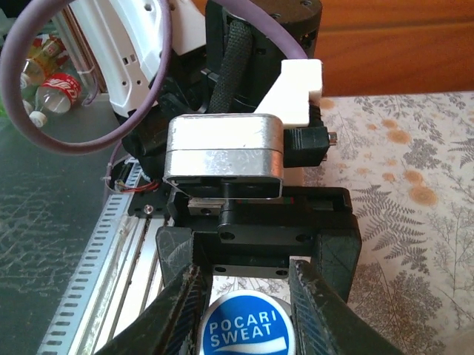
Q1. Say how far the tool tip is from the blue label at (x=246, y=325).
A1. 16mm

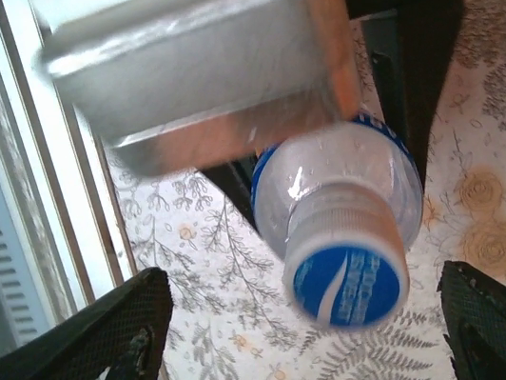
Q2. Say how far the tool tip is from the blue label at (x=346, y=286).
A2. 16mm

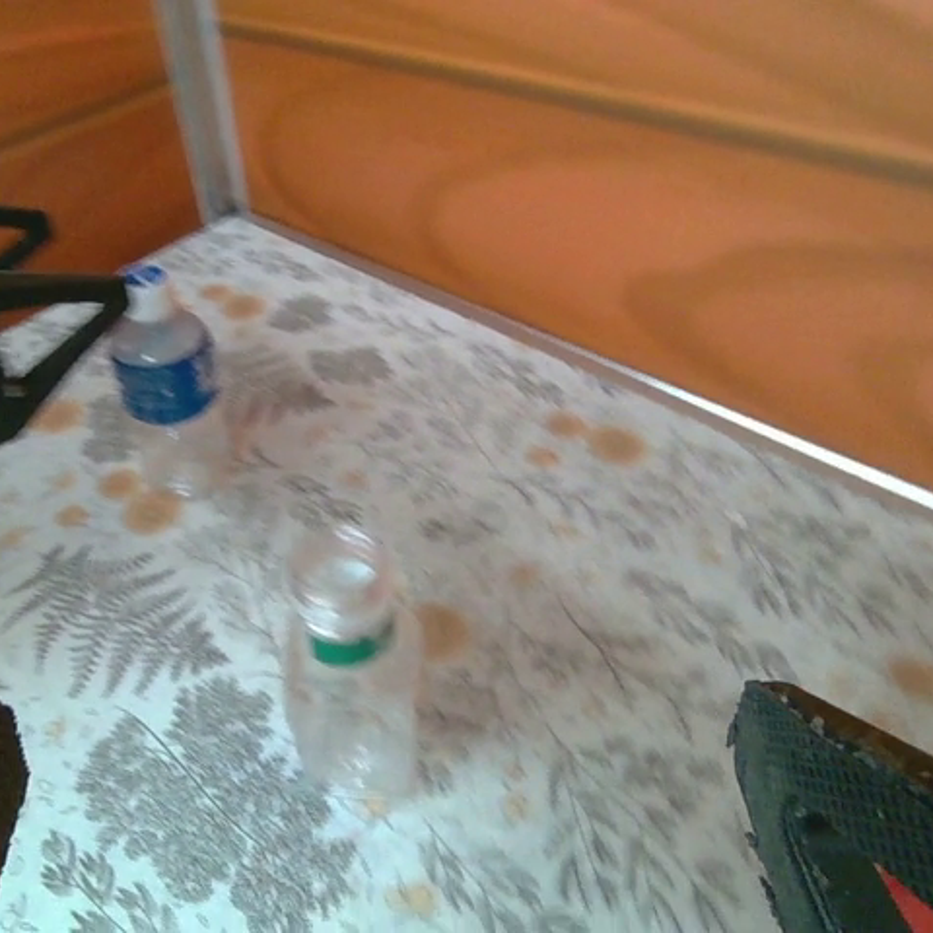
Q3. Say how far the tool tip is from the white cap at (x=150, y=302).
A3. 383mm

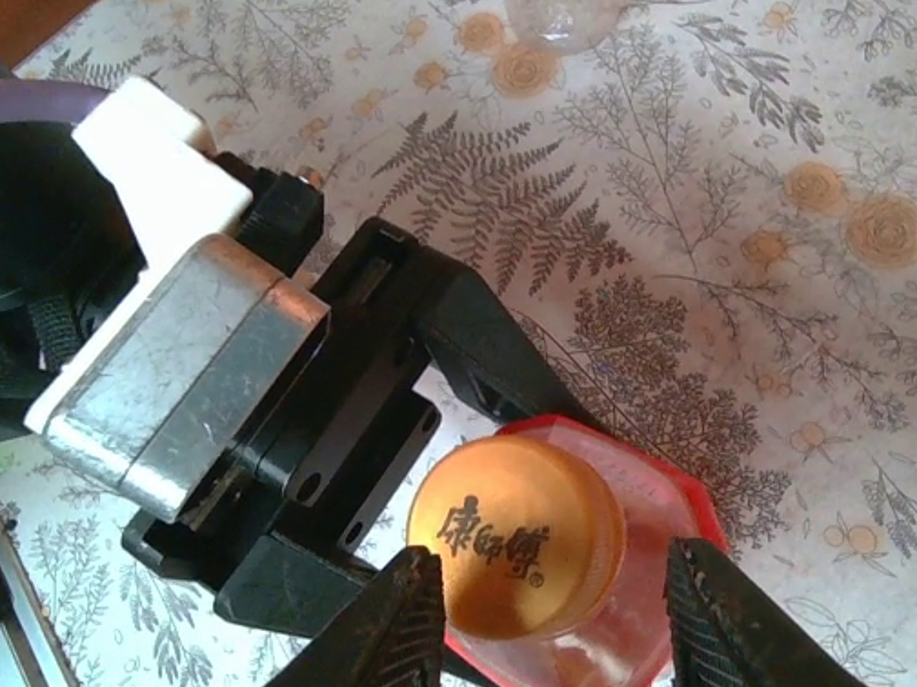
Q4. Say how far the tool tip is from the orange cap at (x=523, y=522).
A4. 13mm

